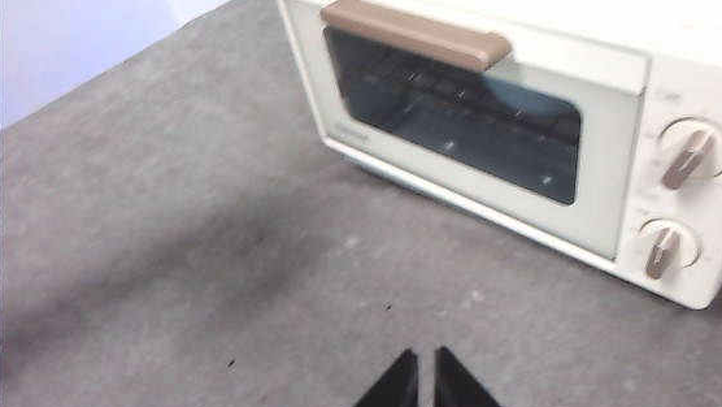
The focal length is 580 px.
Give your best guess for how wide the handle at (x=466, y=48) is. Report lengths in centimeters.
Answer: 2.3 centimeters
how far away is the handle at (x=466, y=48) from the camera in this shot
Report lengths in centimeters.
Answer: 33.4 centimeters
